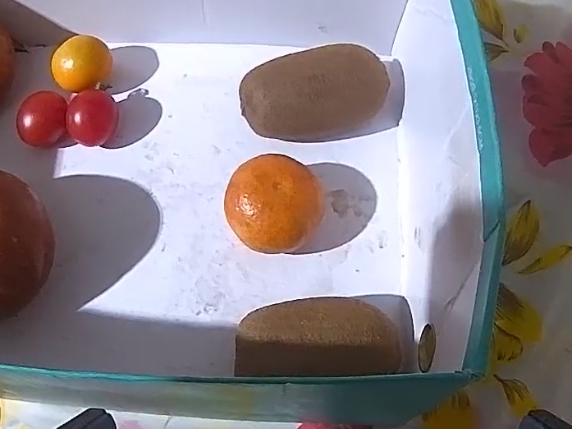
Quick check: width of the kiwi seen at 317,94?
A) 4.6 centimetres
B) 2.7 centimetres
A) 4.6 centimetres
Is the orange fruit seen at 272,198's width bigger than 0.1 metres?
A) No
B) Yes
A) No
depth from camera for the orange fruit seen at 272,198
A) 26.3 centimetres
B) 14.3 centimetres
A) 26.3 centimetres
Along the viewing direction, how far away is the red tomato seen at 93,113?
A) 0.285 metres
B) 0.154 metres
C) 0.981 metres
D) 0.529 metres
A) 0.285 metres
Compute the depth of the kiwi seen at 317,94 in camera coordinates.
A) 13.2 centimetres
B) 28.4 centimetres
B) 28.4 centimetres
